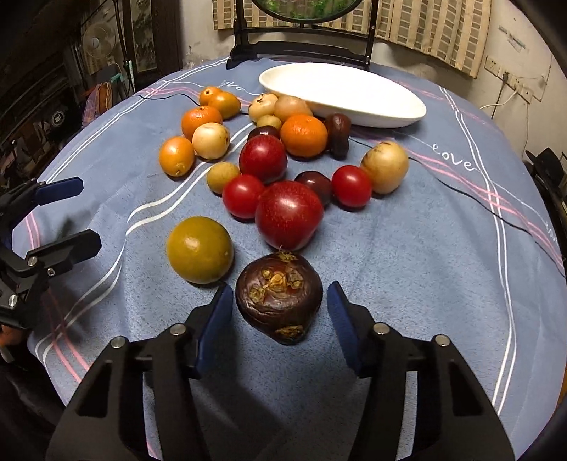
Of the yellow-green round fruit at 200,249 and the white oval plate, which has the smaller depth?
=> The yellow-green round fruit
distance camera the blue striped tablecloth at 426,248
=> About 5.3 inches
is the dark brown wrinkled fruit at 279,296 thinner than 3 inches across
(Y/N)
=> Y
What does the large red fruit at 288,219 measure across?
=> About 1.5 inches
